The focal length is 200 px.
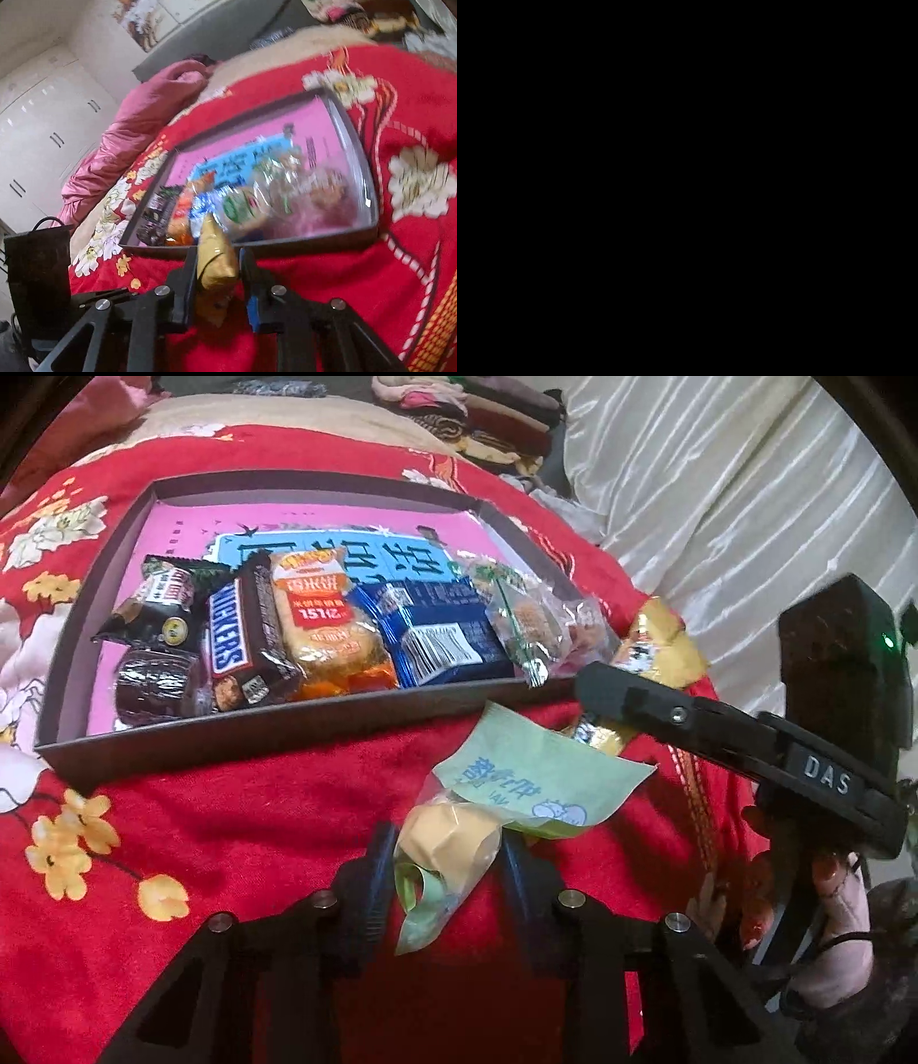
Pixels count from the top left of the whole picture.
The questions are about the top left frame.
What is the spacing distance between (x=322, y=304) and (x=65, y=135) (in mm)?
2832

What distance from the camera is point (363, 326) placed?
4.7cm

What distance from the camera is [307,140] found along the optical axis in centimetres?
21.7

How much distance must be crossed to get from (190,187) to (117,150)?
2.136 ft

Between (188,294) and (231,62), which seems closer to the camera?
(188,294)

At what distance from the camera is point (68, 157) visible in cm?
184.1

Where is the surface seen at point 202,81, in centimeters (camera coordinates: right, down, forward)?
(-14.9, -63.1, 107.3)

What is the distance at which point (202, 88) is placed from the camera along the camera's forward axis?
1059mm

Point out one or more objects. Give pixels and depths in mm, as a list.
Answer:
- gold packet (215, 256): 91 mm

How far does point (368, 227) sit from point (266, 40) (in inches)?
71.35

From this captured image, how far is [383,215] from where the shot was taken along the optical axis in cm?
12.2

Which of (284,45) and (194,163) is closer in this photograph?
(194,163)

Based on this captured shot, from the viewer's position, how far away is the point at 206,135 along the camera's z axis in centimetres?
35.5

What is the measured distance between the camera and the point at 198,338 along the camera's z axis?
0.132 m

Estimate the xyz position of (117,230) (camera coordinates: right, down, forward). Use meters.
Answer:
(-0.240, 0.092, 0.371)

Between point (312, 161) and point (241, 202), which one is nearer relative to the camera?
point (241, 202)

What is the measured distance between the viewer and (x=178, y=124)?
581mm

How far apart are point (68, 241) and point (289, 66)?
625mm
